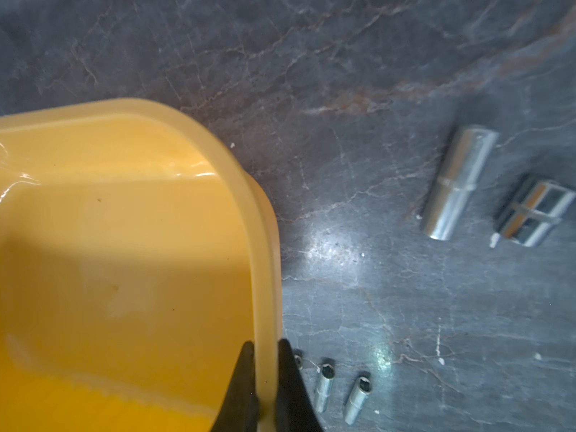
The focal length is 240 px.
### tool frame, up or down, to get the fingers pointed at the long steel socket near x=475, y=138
up

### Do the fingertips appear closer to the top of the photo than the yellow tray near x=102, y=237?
no

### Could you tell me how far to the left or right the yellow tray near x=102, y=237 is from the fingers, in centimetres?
11.0 centimetres to the left

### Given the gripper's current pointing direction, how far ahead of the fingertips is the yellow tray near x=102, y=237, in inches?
3.0 inches

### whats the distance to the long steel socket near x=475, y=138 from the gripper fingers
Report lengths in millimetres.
115 millimetres

